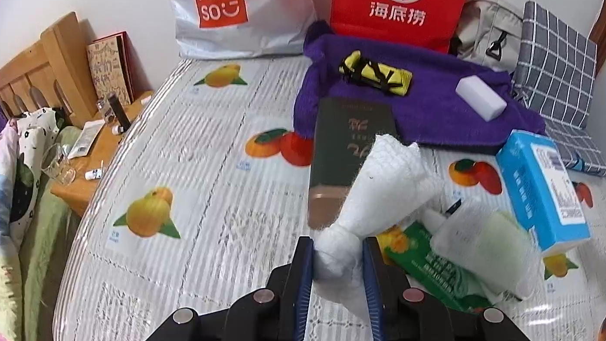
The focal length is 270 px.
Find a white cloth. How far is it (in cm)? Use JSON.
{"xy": [395, 182], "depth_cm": 11.8}
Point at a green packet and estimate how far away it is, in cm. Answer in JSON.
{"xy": [455, 286], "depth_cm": 21.3}
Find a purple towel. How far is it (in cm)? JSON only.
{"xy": [431, 115], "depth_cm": 36.2}
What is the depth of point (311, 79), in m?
0.322
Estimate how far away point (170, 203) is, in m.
0.245
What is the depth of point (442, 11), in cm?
37.1
